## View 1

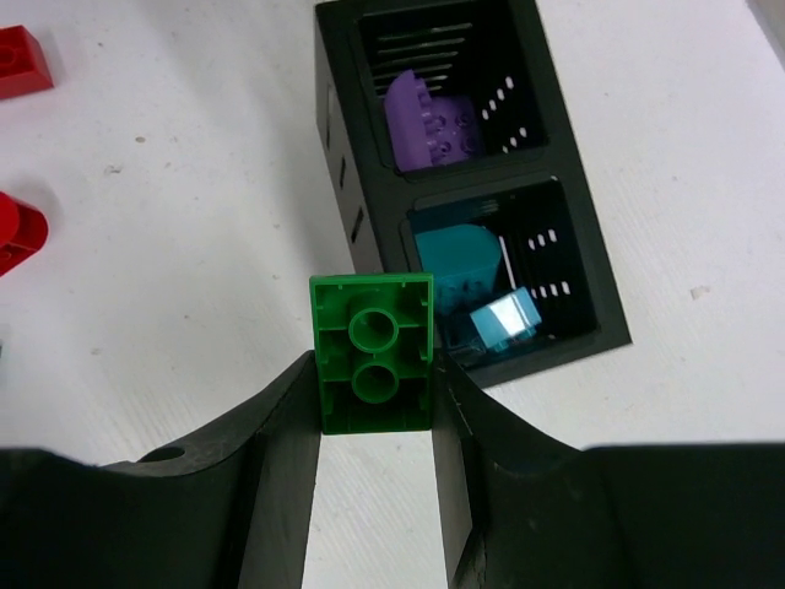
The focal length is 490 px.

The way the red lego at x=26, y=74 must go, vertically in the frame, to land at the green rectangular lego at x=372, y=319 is down.
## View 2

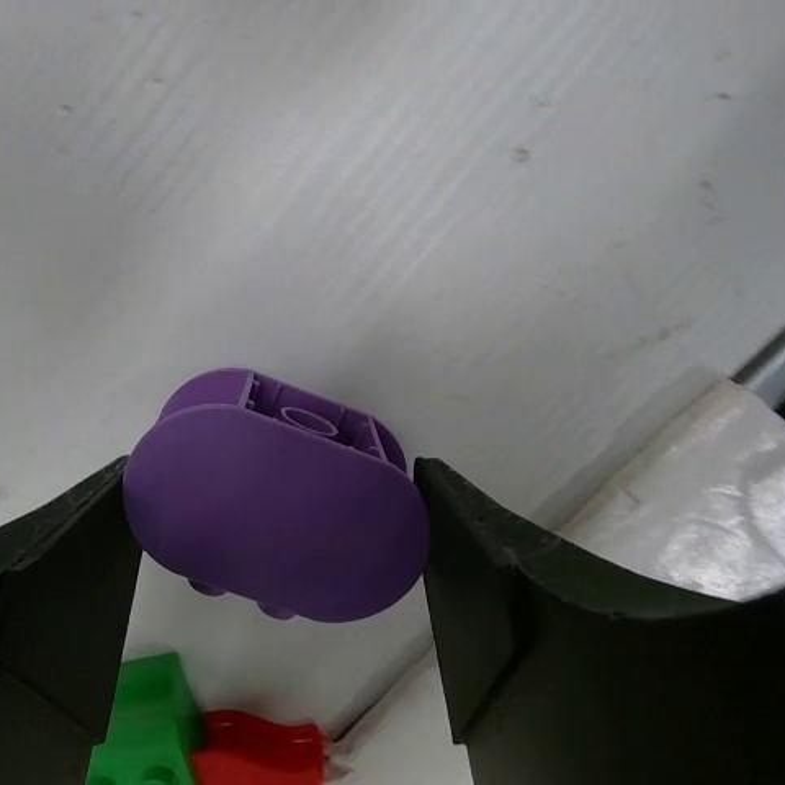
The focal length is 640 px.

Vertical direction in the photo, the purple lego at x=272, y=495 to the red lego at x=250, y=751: down.
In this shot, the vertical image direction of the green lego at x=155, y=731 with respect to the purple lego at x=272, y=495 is down.
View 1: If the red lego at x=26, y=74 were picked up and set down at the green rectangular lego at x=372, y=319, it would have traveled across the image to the right.
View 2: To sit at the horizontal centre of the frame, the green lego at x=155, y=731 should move right.
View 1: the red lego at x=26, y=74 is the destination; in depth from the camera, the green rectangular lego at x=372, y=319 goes farther
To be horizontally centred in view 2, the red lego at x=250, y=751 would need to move right.
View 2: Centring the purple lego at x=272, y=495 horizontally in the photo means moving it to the right.
